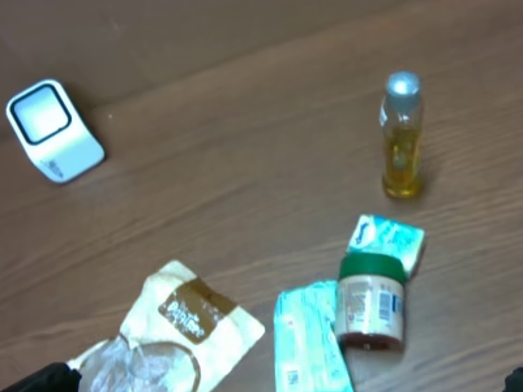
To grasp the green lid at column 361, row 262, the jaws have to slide right.
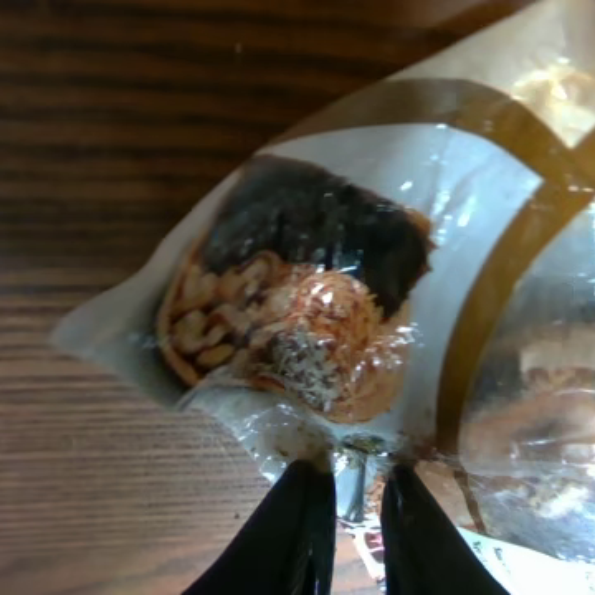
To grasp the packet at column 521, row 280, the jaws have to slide right.
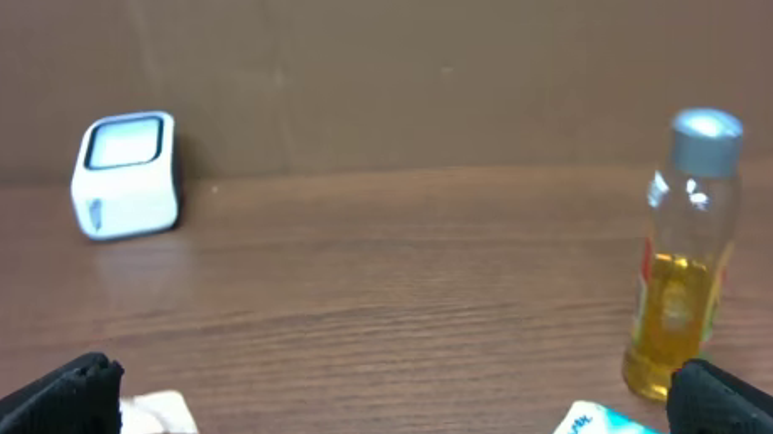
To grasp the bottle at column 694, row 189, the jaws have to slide right.
